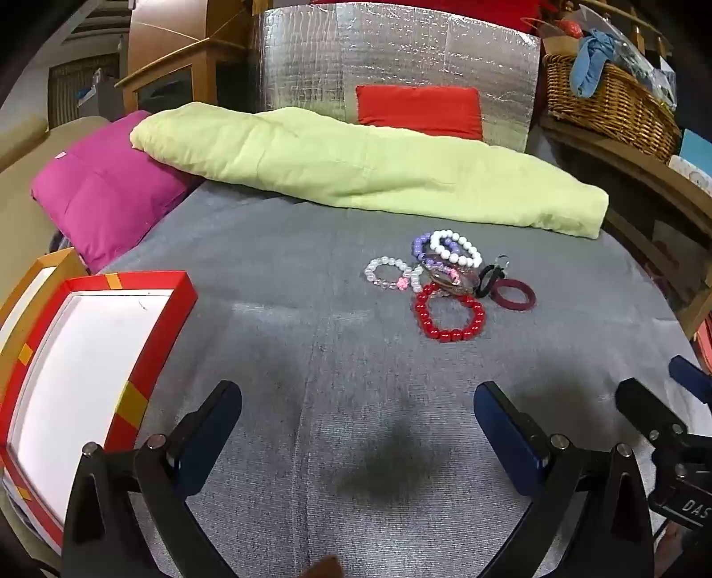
Prompt: What depth would a depth sensor at the camera report for pixel column 371, row 204? I need it in cm. Return JSON.
Response: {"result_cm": 37.7}

Prompt: What's the range from the camera to pixel column 365, row 114? I need it in cm. Return JSON.
Response: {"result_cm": 72.8}

Prompt: Checking: how far is pixel column 401, row 320 from my camera right now? I need it in cm. Return JSON.
Response: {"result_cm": 22.1}

Prompt: Depth-wise, which is further back, pixel column 345, row 241 or pixel column 473, row 168? Return JSON.
Response: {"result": "pixel column 473, row 168"}

Prompt: Are the camera and pixel column 273, row 185 separated by more than 25 centimeters? Return JSON.
Response: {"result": true}

Prompt: Depth estimate for pixel column 382, row 125, please. I need it in cm. Return JSON.
Response: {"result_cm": 72.4}

